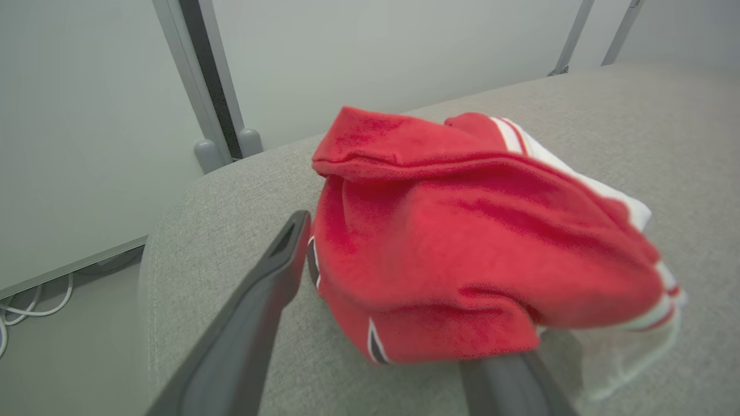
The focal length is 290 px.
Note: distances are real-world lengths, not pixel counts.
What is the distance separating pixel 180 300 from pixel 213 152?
1.405ft

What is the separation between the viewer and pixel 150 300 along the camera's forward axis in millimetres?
188

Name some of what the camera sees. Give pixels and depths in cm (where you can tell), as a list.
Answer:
- red garment (462,230)
- seat (197,248): 20.0 cm

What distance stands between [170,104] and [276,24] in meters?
0.219

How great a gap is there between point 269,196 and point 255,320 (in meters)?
0.175

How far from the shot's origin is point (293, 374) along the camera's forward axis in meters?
0.132

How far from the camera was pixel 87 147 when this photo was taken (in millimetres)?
420

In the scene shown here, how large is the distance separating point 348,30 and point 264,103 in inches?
8.37

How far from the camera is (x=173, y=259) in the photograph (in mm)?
201

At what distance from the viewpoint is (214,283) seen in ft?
0.576

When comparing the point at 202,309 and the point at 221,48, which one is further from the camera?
the point at 221,48

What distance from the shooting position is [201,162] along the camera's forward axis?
1.751ft

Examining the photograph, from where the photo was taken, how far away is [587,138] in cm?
27.0

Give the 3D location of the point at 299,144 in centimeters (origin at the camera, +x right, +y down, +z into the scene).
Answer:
(-7.3, -6.8, 31.1)

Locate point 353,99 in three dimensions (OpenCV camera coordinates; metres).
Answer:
(-0.029, -0.240, 0.633)

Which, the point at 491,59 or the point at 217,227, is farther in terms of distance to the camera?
the point at 491,59

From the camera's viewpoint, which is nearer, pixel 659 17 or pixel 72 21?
pixel 72 21

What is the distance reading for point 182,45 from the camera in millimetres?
418
